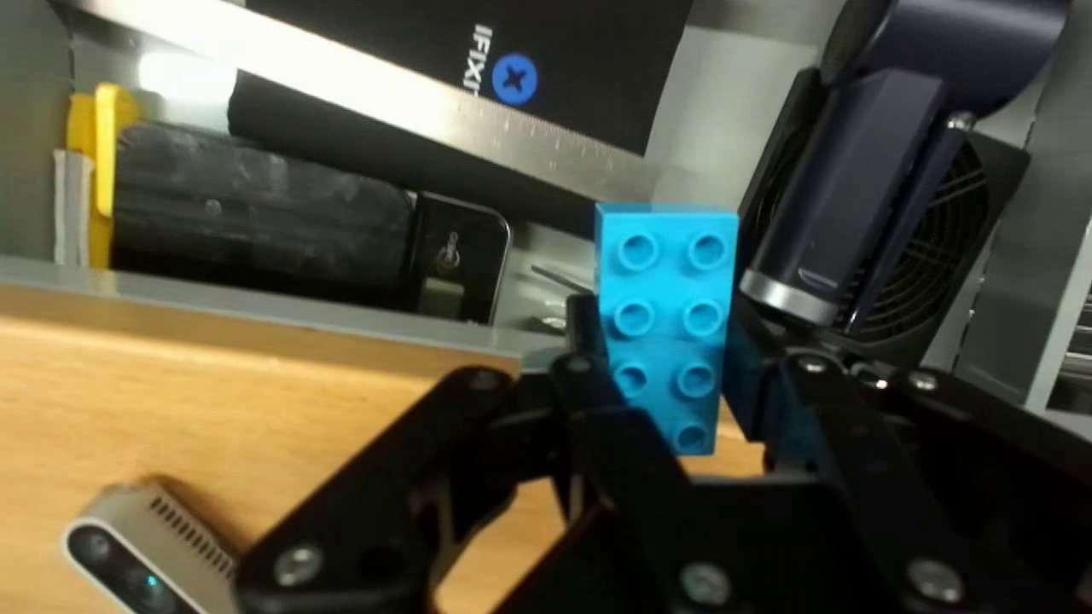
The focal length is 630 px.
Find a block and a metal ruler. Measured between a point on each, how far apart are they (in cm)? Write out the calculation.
Block: at (665, 244), depth ≈ 15.0 cm
Metal ruler: at (210, 26), depth ≈ 31.9 cm
Gap across the image ≈ 23.7 cm
Depth gap = 31.9 − 15.0 = 16.9 cm
Distance = √(gap across the image² + depth gap²) = √(23.7² + 16.9²) = 29.1 cm
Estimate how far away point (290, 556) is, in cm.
7.8
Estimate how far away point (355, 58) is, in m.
0.319
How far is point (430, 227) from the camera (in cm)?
34.3
